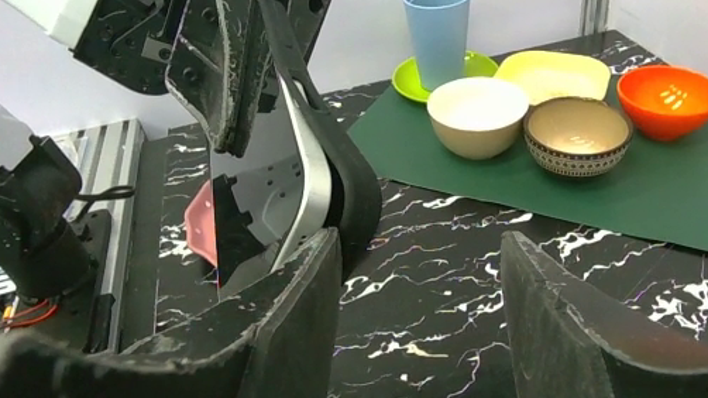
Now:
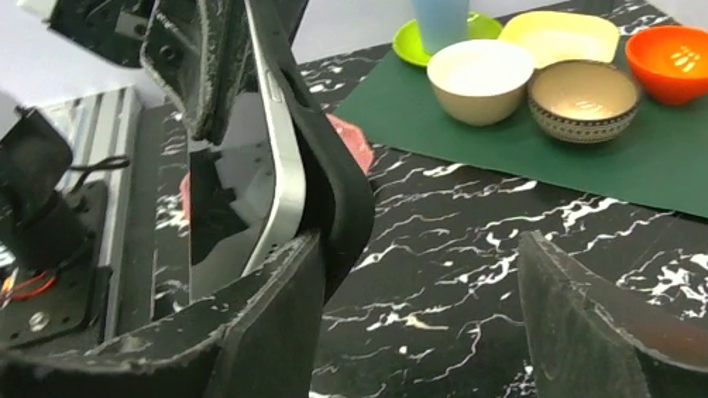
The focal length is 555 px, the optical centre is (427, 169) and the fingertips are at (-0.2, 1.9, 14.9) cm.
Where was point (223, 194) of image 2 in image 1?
[240, 217]
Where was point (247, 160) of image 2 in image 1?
[261, 183]
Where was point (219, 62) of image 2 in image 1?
[240, 79]
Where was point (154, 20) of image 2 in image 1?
[178, 44]
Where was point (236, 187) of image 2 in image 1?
[252, 210]
